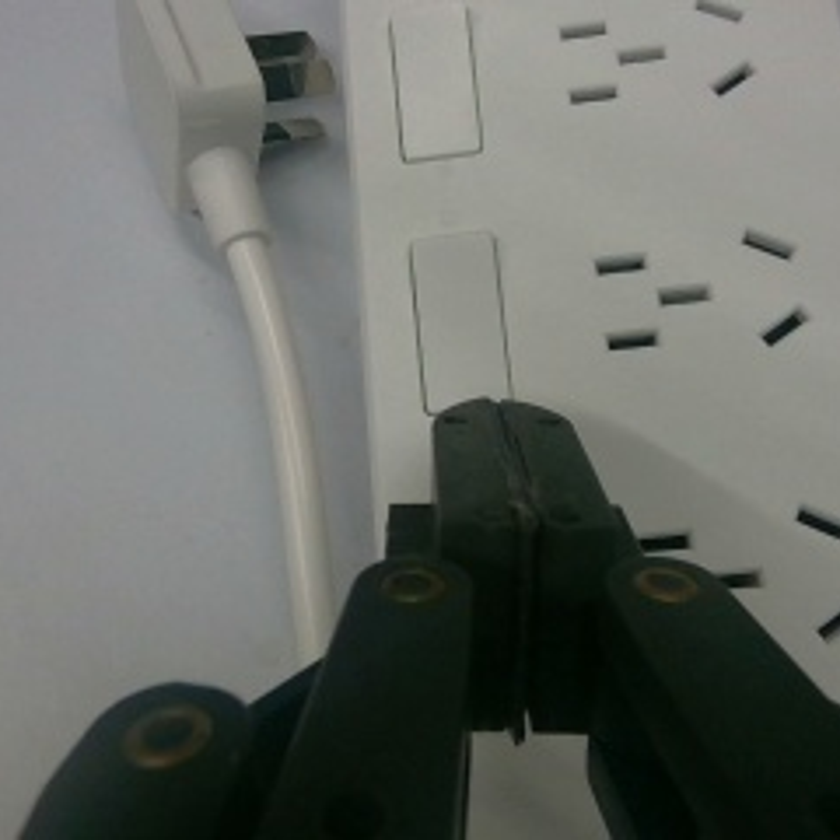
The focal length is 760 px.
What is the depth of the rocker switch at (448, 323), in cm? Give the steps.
Physical span: about 1.3 cm
Opposite edges: (418, 326), (502, 318)
Span in the image = sqrt((502 - 418)^2 + (326 - 318)^2) = 84 px
Distance = focal length * physical span / span in the image = 760 * 1.3 / 84 = 11.8 cm
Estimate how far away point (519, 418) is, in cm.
10.2
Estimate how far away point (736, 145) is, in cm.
12.3
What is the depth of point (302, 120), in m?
0.156
